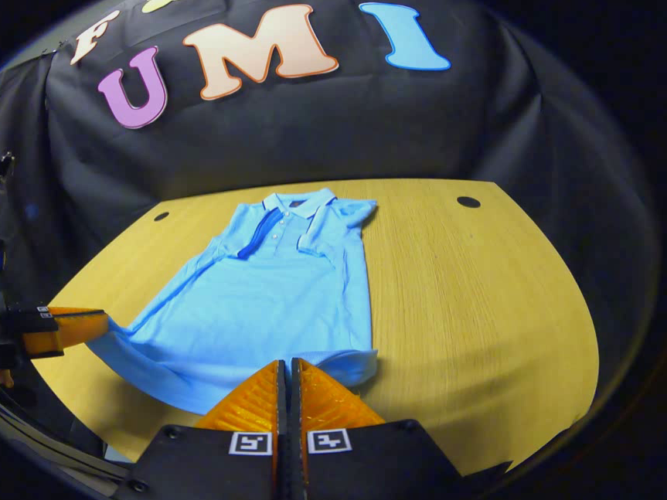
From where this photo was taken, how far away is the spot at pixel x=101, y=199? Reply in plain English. Looking through the camera, the spot at pixel x=101, y=199 is about 54.0 centimeters away.
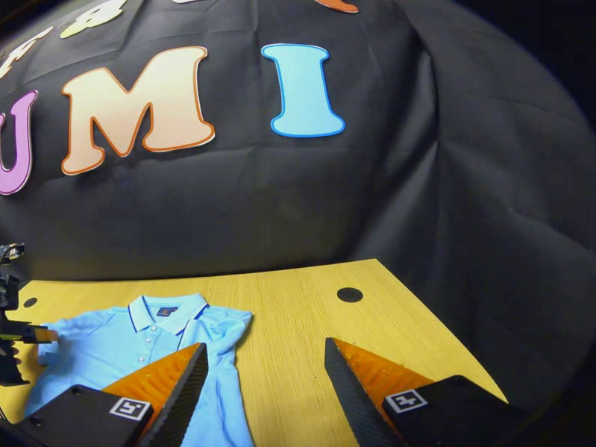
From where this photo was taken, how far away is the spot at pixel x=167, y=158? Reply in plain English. Looking through the camera, the spot at pixel x=167, y=158 is about 41.6 centimeters away.
